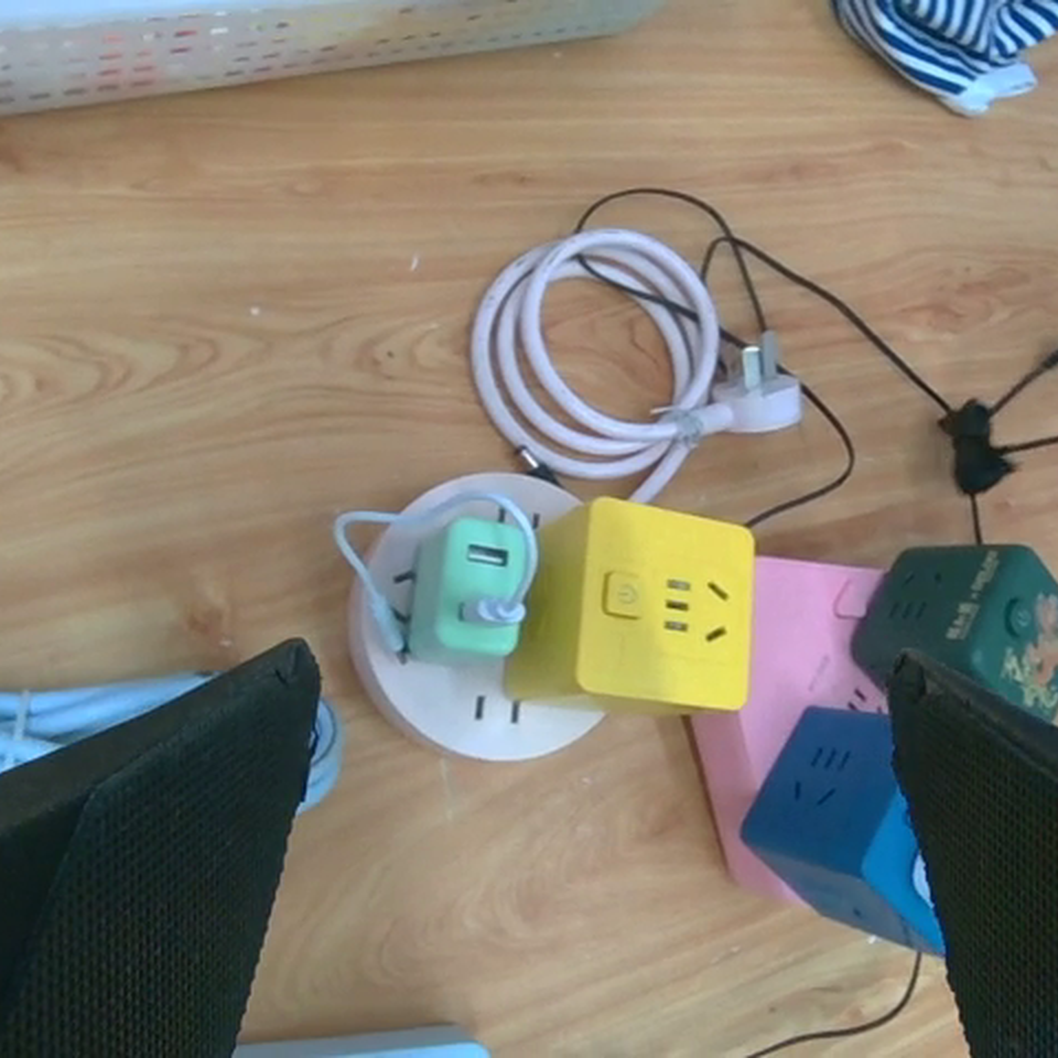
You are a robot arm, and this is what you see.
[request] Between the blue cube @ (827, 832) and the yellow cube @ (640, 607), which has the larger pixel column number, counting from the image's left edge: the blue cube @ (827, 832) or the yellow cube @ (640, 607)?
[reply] the blue cube
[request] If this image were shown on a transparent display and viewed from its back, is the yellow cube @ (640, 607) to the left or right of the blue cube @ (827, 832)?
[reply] right
